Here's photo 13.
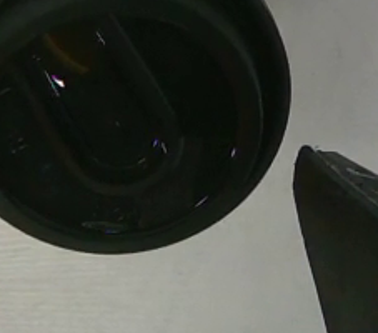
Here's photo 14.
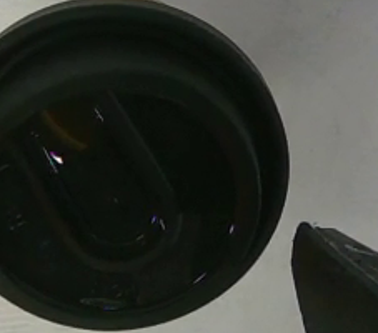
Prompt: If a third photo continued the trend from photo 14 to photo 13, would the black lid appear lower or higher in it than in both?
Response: Higher.

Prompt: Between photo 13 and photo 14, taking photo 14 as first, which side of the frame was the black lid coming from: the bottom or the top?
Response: The bottom.

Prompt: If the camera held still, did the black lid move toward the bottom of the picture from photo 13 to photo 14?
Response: Yes.

